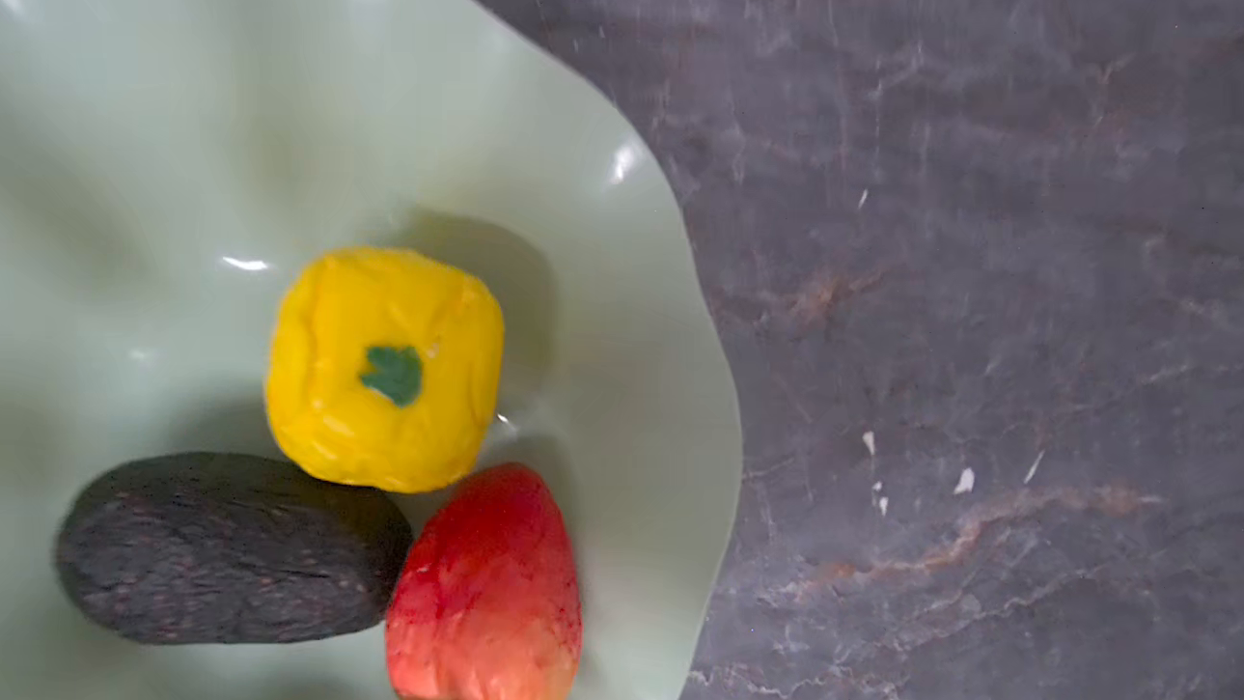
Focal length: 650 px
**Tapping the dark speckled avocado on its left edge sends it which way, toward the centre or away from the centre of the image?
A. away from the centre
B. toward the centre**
B

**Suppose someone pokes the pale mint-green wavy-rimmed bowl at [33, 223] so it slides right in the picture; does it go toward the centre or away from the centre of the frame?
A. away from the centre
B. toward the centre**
B

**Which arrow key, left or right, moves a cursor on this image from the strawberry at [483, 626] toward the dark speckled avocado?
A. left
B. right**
A

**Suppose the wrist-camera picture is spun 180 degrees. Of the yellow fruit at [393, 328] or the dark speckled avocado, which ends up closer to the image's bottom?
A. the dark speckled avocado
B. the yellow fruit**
B

